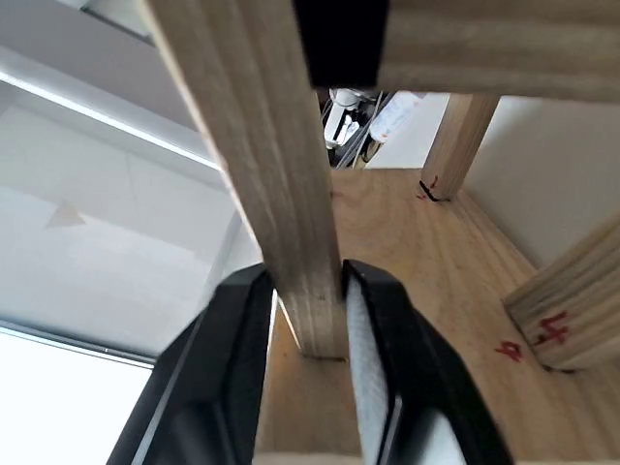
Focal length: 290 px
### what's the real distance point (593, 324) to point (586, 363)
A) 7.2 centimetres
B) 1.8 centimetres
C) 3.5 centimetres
B) 1.8 centimetres

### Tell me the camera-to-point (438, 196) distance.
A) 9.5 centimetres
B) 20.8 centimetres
B) 20.8 centimetres

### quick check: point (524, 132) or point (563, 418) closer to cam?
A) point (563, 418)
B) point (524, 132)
A) point (563, 418)

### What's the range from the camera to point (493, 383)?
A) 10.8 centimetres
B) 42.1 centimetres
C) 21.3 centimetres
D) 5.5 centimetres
A) 10.8 centimetres

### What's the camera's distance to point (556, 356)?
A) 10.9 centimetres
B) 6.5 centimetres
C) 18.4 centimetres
A) 10.9 centimetres

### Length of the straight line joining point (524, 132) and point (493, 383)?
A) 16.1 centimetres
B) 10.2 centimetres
A) 16.1 centimetres

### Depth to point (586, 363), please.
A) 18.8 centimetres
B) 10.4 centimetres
B) 10.4 centimetres

